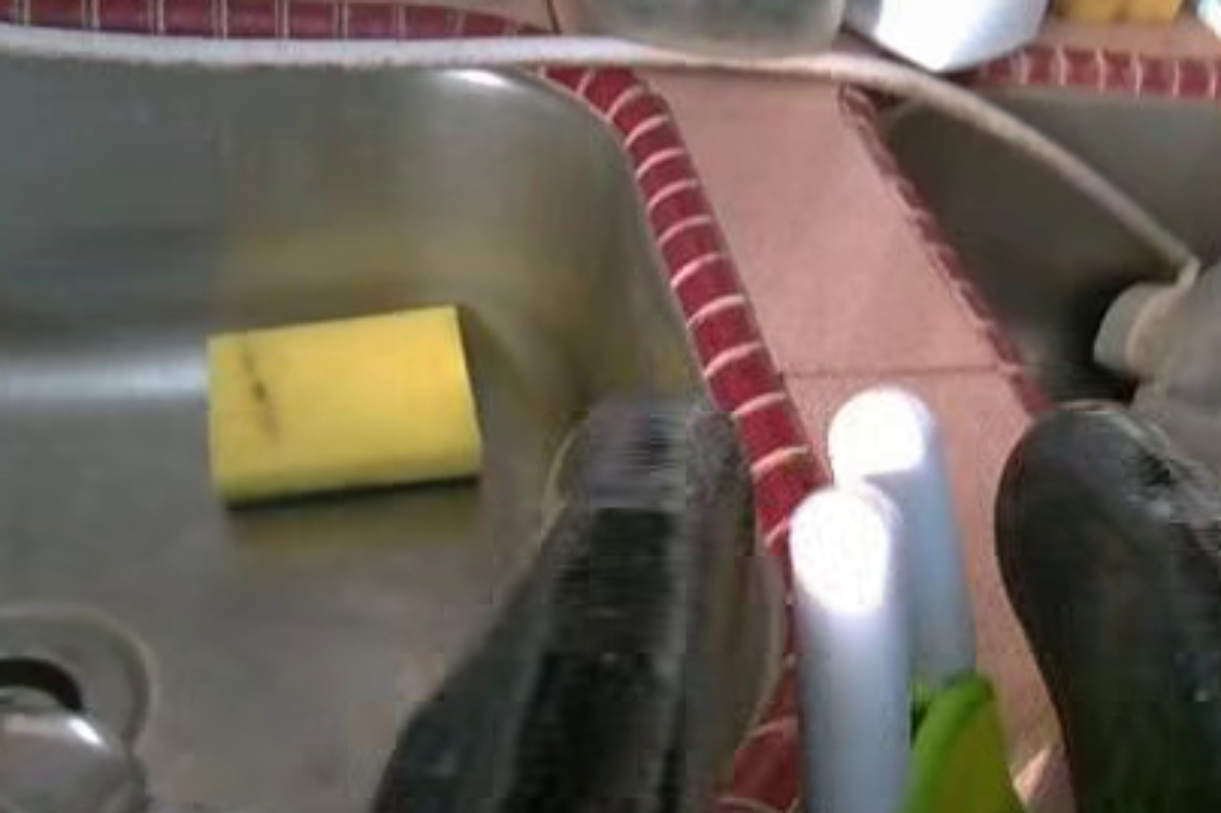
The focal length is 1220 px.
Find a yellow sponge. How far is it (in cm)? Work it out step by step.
Pixel: (364, 400)
Endpoints: (210, 420), (469, 389)
Span in pixels = √((469 − 210)² + (420 − 389)²) = 261 px
True span ≈ 9.0 cm
Depth = focal length × true span ÷ span in pixels = 1220 × 9.0 ÷ 261 = 42.1 cm
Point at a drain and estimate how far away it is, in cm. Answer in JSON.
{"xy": [68, 657], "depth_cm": 38.2}
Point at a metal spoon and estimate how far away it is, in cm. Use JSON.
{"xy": [34, 769], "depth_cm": 34.4}
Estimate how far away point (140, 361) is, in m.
0.452
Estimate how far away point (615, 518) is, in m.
0.081
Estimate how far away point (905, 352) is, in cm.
32.4
